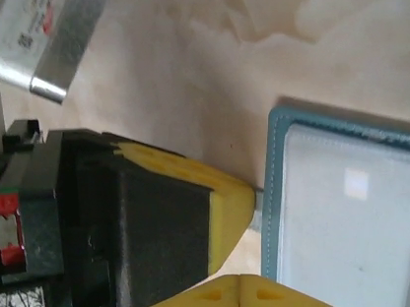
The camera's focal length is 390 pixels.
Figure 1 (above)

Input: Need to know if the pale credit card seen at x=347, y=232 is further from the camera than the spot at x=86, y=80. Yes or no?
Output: no
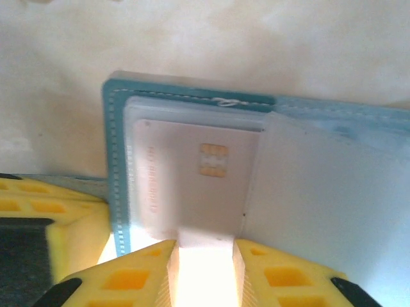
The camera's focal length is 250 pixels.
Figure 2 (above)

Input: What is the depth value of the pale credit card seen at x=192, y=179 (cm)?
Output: about 8.7 cm
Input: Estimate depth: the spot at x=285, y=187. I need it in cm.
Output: about 8.3 cm
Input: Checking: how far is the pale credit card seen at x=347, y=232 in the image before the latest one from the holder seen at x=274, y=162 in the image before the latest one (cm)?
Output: about 4.0 cm
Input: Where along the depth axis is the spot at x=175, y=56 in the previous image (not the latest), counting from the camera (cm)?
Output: about 18.8 cm
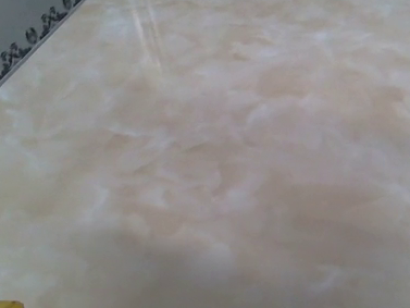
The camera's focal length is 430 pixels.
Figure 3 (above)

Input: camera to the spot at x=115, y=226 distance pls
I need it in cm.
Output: about 20.8 cm
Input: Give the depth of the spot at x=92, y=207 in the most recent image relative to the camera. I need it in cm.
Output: about 21.9 cm
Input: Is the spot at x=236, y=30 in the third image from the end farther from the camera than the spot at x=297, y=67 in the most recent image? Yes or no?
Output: no
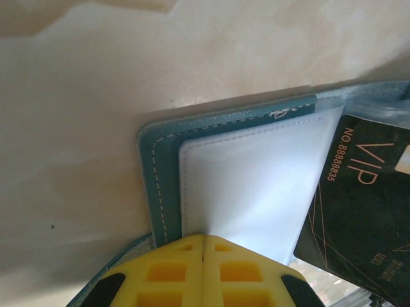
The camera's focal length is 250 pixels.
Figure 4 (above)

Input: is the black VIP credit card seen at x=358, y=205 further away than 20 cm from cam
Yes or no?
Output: no
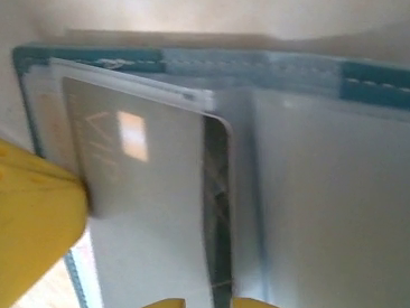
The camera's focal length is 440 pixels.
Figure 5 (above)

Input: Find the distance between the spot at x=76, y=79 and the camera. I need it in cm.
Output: about 10.8 cm
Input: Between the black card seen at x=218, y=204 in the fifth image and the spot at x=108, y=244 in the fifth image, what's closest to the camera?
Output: the black card seen at x=218, y=204 in the fifth image
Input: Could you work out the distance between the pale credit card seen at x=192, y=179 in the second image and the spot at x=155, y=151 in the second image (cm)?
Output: about 1.6 cm
